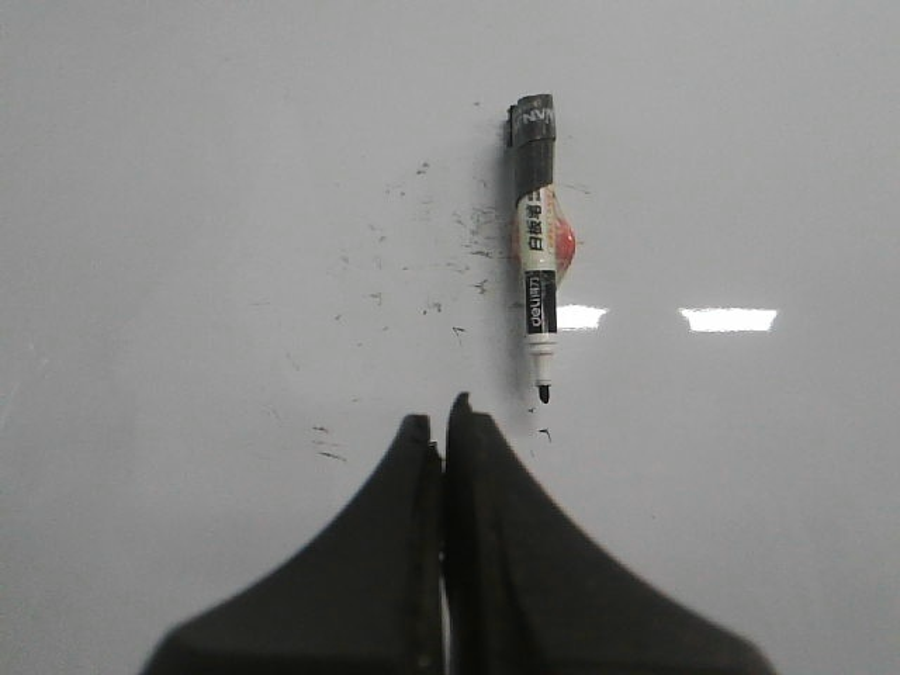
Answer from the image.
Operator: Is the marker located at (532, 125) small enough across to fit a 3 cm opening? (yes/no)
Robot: yes
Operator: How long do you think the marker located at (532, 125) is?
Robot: 13.5 cm
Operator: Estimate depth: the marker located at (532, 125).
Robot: 30.7 cm
